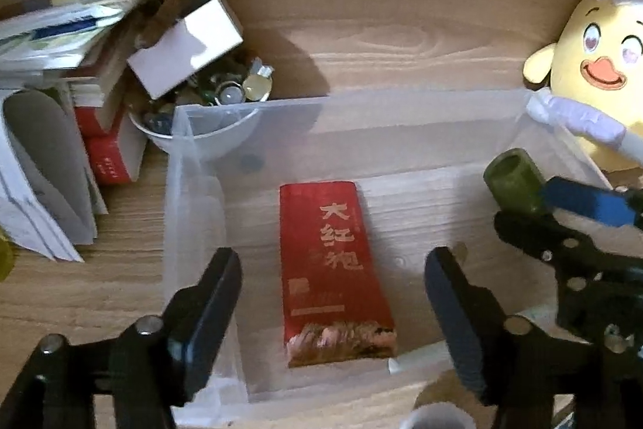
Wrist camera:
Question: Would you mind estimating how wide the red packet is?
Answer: ~5.2 centimeters

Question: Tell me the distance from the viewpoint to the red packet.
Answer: ~16.7 centimeters

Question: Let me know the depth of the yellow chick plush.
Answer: ~22.6 centimeters

